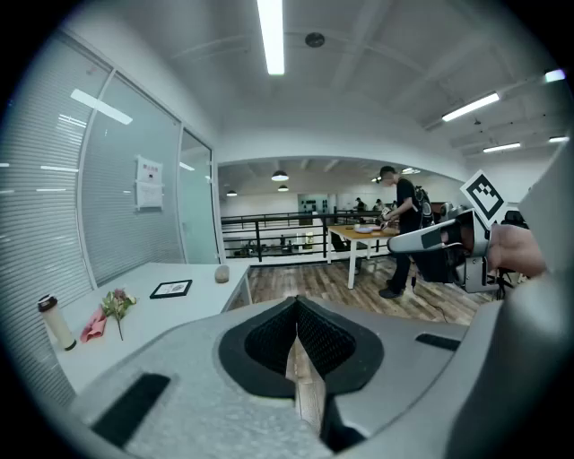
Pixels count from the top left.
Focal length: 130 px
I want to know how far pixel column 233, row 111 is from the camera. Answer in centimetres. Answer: 219.9 centimetres
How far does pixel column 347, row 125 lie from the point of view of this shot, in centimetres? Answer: 233.8 centimetres
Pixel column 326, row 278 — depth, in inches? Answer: 81.0 inches
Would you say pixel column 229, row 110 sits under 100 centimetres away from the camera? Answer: no
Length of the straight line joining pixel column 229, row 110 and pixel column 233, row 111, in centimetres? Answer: 11.3 centimetres
